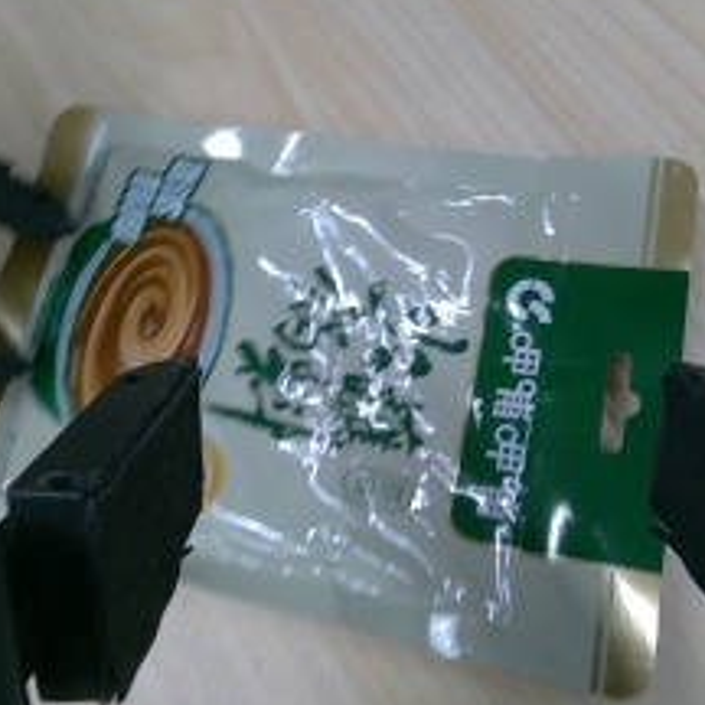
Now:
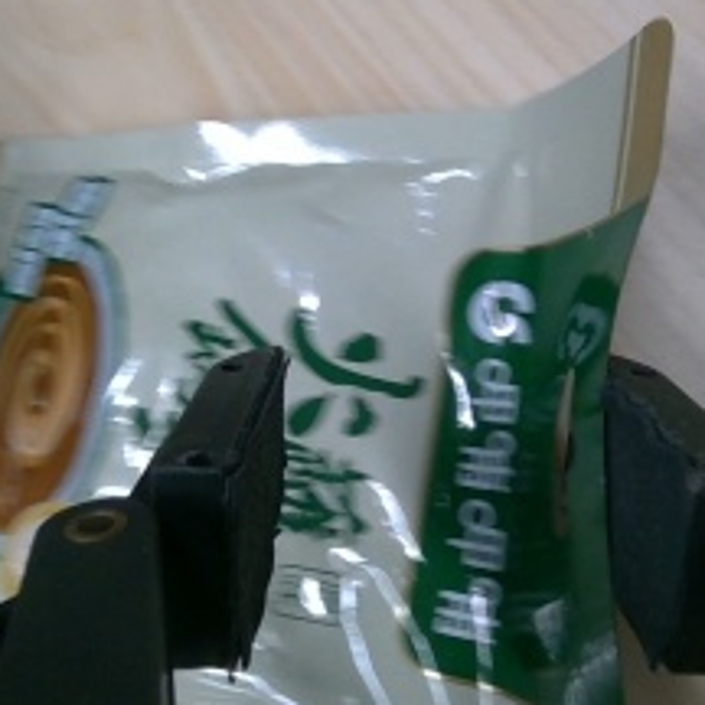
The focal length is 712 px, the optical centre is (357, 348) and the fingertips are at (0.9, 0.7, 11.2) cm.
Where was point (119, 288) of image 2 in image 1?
[227, 248]
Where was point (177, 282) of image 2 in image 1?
[279, 249]
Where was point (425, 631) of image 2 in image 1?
[467, 513]
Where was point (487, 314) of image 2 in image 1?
[519, 300]
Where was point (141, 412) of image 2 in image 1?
[249, 346]
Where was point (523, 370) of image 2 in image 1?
[546, 340]
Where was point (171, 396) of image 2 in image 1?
[275, 337]
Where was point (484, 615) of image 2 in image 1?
[515, 499]
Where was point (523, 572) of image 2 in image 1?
[540, 474]
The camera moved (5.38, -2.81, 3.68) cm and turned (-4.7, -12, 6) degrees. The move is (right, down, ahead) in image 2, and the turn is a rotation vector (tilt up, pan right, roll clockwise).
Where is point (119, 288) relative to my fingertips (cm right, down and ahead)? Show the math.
Match in image 1: (227, 248)
Lens distortion: small
Corrected for the turn = (227, 248) rotated by (4.7, 12, -6) degrees = (364, 196)
Shift in x = 364 - 119 = 245 px
Pixels from centre = 364 - 357 = 7 px
Depth = (focal length * move right - pixels from centre * move ahead) / shift = (712 * 5.38 - 7 * 3.68) / 245 = (3830.56 - 25.76) / 245 = 3804.8 / 245 = 15.5 cm
Right of the camera = (x - centre x) * depth / focal length = (119 - 357) * 15.5 / 712 = -5.2 cm
Down from the camera = (y - centre y) * depth / focal length = (288 - 348) * 15.5 / 712 = -1.3 cm
Offset = (right, down, depth) - fingertips = (-5.2, -1.3, 15.5) - (0.9, 0.7, 11.2) = (-6.1, -2.0, 4.3) cm
Would the fingertips close on that exact spot? no
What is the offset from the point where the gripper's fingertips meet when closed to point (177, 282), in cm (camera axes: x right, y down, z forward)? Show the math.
Match in image 1: (279, 249)
Lens distortion: small
Corrected for the turn = (279, 249) rotated by (4.7, 12, -6) degrees = (415, 190)
Shift in x = 415 - 177 = 238 px
Pixels from centre = 415 - 357 = 58 px
Depth = (focal length * move right - pixels from centre * move ahead) / shift = (712 * 5.38 - 58 * 3.68) / 238 = (3830.56 - 213.44) / 238 = 3617.12 / 238 = 15.2 cm
Right of the camera = (x - centre x) * depth / focal length = (177 - 357) * 15.2 / 712 = -3.8 cm
Down from the camera = (y - centre y) * depth / focal length = (282 - 348) * 15.2 / 712 = -1.4 cm
Offset = (right, down, depth) - fingertips = (-3.8, -1.4, 15.2) - (0.9, 0.7, 11.2) = (-4.7, -2.1, 4.0) cm
Would the fingertips close on that exact spot? no
